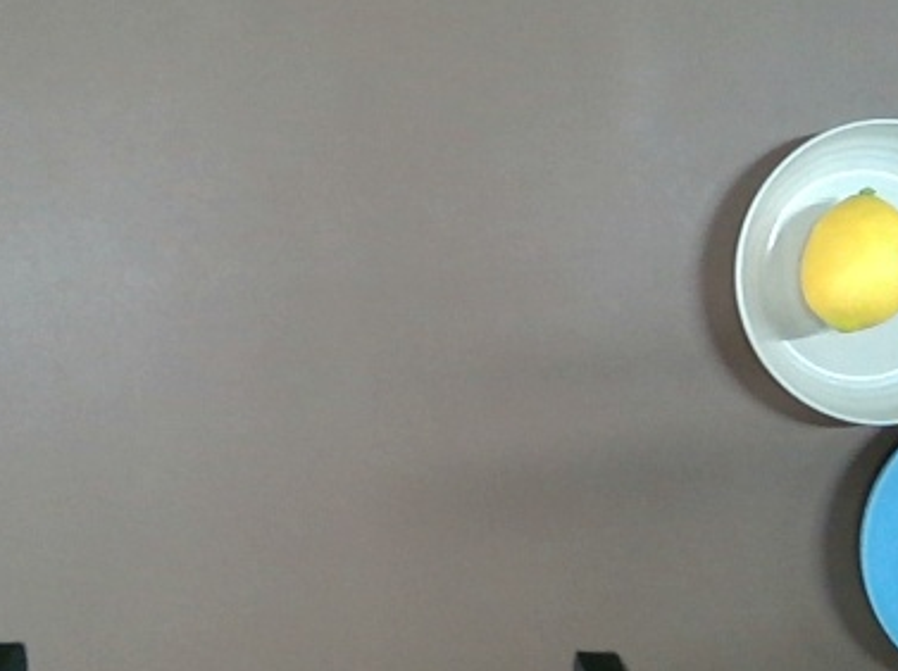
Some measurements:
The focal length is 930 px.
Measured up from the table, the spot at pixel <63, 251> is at 0 centimetres.
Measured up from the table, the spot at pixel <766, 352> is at 2 centimetres.
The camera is 60 centimetres above the table.
